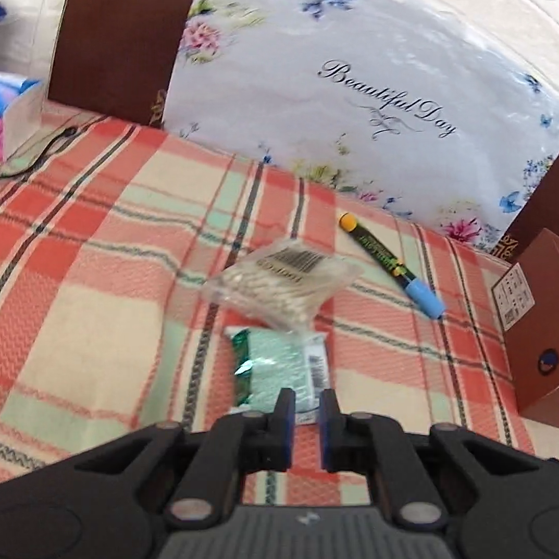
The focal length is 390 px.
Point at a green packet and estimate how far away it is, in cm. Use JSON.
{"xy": [282, 364], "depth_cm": 21.9}
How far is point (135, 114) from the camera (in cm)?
38.1
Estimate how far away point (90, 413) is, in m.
0.172
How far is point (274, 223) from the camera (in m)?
0.337
